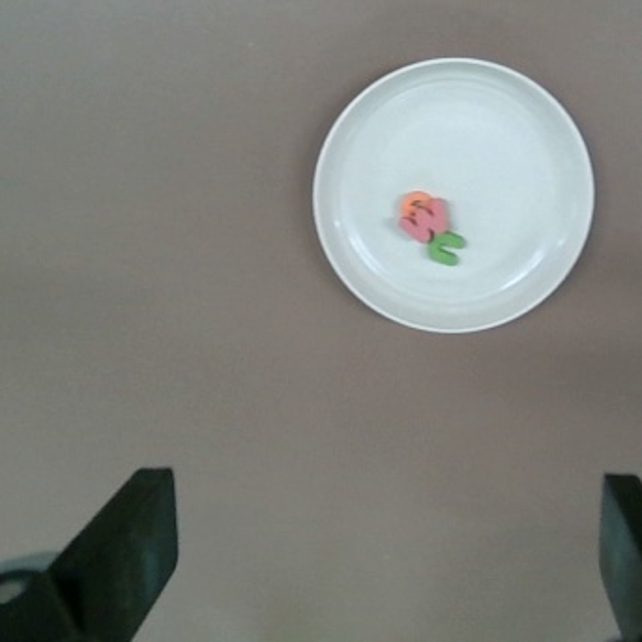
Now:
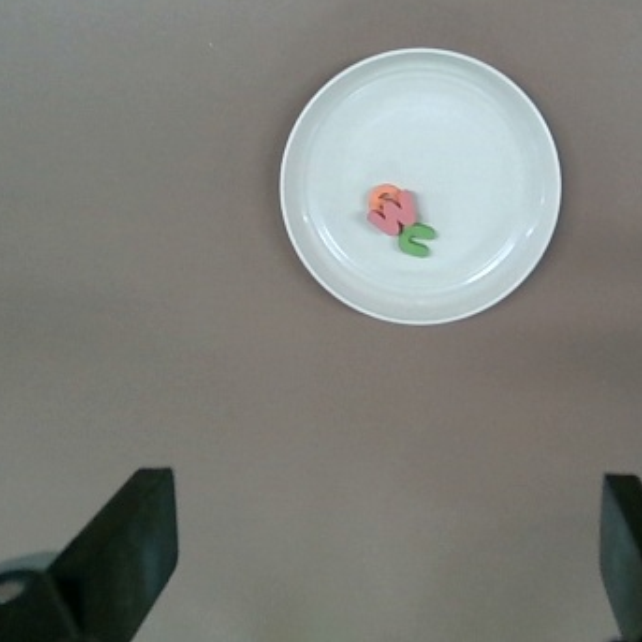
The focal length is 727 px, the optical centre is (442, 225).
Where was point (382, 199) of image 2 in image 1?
[414, 206]
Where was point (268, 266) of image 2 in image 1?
[296, 268]
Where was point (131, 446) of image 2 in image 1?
[144, 443]
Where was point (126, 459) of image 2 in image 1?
[136, 457]
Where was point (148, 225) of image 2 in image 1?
[179, 222]
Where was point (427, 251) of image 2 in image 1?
[456, 260]
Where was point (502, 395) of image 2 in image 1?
[522, 406]
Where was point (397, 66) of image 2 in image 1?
[437, 75]
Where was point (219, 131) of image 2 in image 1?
[255, 132]
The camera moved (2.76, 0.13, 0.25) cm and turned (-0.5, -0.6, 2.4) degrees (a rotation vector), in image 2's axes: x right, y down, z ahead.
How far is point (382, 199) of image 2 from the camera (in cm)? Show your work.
In image 1: (414, 206)
Lens distortion: small
With the camera's turn undone = (414, 206) rotated by (0.5, 0.6, -2.4) degrees = (421, 201)
Disparity in x = 421 - 382 = 39 px
Pixels from centre = 421 - 442 = -21 px
Depth = (focal length * move right - pixels from centre * move ahead) / disparity = (727 * 2.76 - (-21) * 0.25) / 39 = (2006.52 - (-5.25)) / 39 = 2011.77 / 39 = 51.6 cm
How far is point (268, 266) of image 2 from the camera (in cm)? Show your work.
In image 1: (296, 268)
Lens distortion: small
With the camera's turn undone = (296, 268) rotated by (0.5, 0.6, -2.4) degrees = (306, 267)
Disparity in x = 306 - 268 = 38 px
Pixels from centre = 306 - 442 = -136 px
Depth = (focal length * move right - pixels from centre * move ahead) / disparity = (727 * 2.76 - (-136) * 0.25) / 38 = (2006.52 - (-34)) / 38 = 2040.52 / 38 = 53.7 cm
